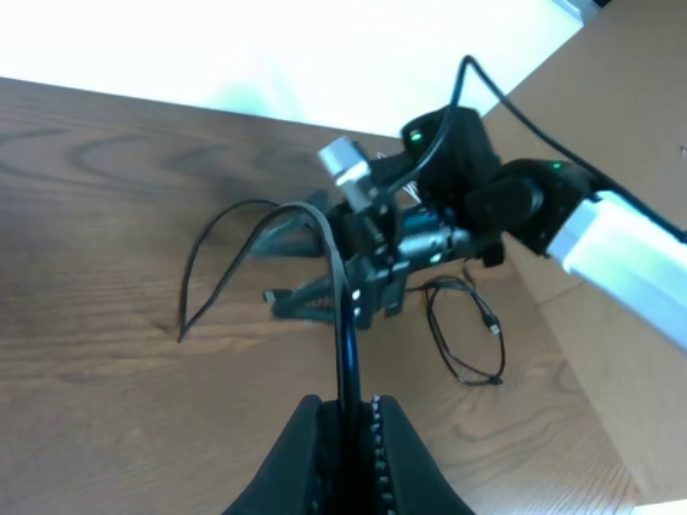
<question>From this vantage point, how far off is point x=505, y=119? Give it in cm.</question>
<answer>About 98.1 cm</answer>
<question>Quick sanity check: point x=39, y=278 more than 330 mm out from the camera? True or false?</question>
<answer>True</answer>
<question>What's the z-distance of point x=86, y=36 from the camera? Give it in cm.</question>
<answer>About 50.2 cm</answer>
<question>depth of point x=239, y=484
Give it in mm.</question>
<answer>About 441 mm</answer>
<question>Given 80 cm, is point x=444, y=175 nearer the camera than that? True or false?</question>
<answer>True</answer>
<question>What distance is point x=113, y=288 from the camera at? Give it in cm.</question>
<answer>About 46.3 cm</answer>
